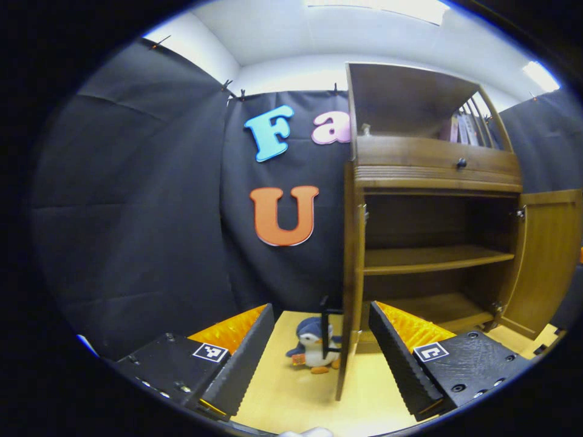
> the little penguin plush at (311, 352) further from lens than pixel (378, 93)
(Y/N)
N
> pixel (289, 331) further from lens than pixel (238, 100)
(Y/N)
N
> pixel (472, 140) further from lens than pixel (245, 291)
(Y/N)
N
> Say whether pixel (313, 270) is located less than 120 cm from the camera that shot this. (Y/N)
Y
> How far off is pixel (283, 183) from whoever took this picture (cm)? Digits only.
85.0
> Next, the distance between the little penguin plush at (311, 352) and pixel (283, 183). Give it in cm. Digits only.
73.9
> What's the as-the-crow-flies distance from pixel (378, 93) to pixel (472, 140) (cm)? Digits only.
42.3
